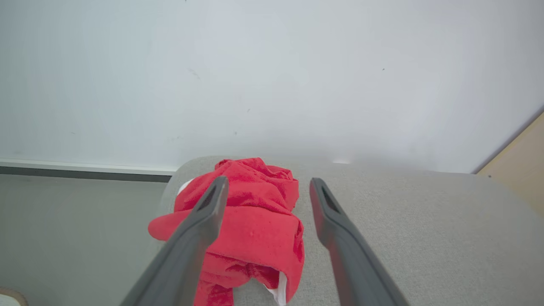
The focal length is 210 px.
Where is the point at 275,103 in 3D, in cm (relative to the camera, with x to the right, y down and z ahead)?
(1.4, -17.5, 53.8)

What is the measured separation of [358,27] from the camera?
1.393 ft

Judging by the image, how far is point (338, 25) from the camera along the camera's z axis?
0.421 meters

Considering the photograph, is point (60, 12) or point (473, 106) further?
point (473, 106)

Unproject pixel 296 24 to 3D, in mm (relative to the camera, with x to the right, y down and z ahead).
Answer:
(54, -302, 420)

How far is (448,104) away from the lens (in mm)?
557

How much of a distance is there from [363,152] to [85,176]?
0.978m

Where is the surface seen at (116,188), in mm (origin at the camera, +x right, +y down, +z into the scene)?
(-556, 64, 742)

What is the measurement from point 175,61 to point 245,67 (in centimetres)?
16.8

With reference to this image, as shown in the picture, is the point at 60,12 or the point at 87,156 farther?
the point at 87,156

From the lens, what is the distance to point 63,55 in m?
0.477

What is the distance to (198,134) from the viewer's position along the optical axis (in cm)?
60.1

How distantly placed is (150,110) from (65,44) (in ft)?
0.754

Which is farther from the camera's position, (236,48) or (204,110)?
(204,110)

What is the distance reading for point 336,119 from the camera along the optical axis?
1.880ft

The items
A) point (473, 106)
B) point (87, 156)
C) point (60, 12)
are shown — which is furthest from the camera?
point (87, 156)

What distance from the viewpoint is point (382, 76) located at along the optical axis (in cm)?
49.8

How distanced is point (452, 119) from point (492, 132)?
20.5cm

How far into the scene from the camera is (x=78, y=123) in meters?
0.600

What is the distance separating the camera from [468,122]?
60.1 centimetres

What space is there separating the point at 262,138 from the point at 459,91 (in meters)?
0.553

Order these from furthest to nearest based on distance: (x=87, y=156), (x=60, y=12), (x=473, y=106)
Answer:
(x=87, y=156), (x=473, y=106), (x=60, y=12)

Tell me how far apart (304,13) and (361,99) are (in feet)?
0.824
